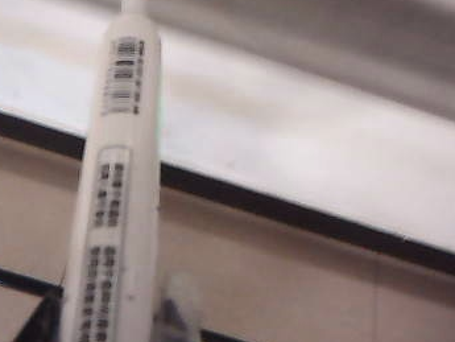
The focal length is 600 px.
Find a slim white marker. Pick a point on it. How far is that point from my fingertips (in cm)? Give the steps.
Where the fingertips would meet: pixel (101, 317), depth ≈ 9.6 cm
Slim white marker: pixel (107, 297), depth ≈ 9.2 cm
Forward = object depth − fingertip depth = 9.2 − 9.6 = -0.4 cm
Right of the fingertips ≈ 0.1 cm
Down from the fingertips ≈ -0.5 cm
Total distance = √(forward² + right² + down²) = √((-0.4)² + 0.1² + (-0.5)²) = 0.6 cm
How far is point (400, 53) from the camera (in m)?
0.232
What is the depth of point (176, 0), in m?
0.222
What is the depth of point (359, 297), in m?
0.826
